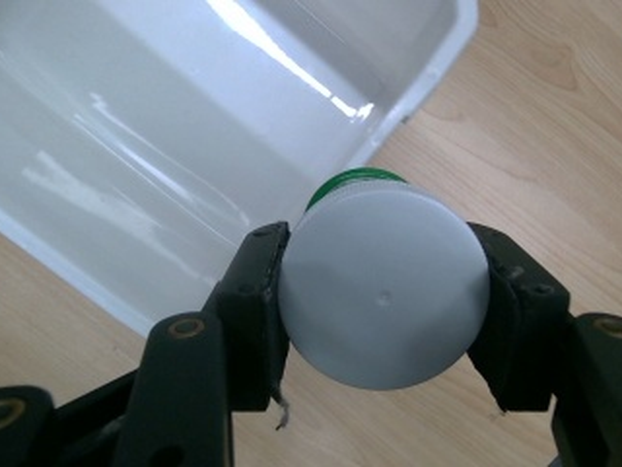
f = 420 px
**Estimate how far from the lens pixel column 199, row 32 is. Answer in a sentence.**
It's about 26.8 centimetres away.

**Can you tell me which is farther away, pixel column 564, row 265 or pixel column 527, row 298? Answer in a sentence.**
Pixel column 564, row 265 is further.

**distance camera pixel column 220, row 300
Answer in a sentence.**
That's 7.4 centimetres.

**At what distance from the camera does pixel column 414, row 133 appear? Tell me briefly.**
27.1 centimetres.

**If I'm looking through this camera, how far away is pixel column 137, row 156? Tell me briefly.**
Maybe 27.9 centimetres.

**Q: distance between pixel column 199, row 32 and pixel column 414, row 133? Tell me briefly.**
approx 15.0 centimetres

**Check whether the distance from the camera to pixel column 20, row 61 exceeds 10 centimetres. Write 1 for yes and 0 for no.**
1

